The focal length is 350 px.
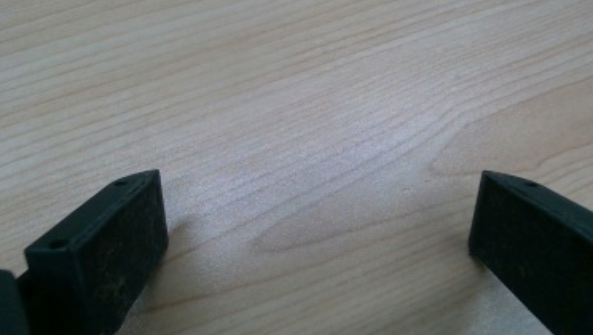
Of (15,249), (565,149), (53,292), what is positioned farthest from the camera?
(565,149)

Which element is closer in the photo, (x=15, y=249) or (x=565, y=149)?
(x=15, y=249)

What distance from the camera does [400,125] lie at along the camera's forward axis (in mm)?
157

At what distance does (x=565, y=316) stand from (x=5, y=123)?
0.202 metres

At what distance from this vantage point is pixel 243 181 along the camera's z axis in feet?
0.461

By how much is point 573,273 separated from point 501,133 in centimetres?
10.1

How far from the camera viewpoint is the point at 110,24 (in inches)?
6.68

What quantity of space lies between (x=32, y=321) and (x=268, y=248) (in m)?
0.081

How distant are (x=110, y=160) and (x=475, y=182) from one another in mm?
153

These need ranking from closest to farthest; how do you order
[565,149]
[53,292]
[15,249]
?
[53,292] < [15,249] < [565,149]

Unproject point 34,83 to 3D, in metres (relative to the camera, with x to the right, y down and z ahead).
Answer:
(-0.120, -0.038, 0.153)

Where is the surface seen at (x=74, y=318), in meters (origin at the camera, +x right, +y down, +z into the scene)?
(-0.042, 0.028, 0.062)

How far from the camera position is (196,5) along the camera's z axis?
179 millimetres

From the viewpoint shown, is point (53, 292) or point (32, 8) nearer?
point (53, 292)

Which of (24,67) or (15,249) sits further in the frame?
(24,67)

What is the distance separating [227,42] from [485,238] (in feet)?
0.457

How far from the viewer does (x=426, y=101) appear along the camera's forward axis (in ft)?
0.533

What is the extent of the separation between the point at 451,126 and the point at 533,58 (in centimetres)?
6.3

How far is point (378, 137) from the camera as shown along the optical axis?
15.3 centimetres

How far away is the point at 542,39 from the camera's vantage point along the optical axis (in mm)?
181

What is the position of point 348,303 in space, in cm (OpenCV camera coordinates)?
(1.8, 4.9, 12.4)

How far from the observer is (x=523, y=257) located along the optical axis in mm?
84

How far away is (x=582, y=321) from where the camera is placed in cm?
6.9
